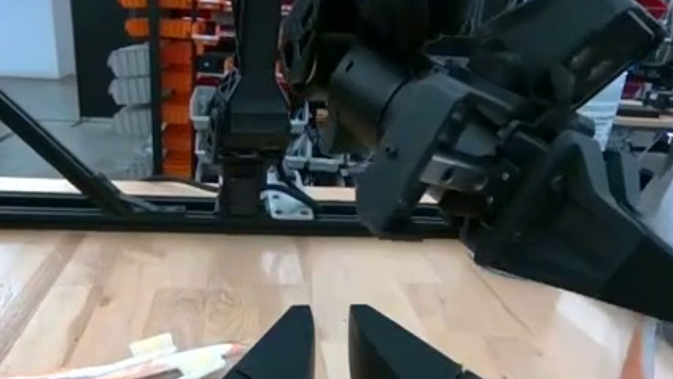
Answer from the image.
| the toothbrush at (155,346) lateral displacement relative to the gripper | 10 centimeters to the left |
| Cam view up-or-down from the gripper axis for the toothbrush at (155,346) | Down |
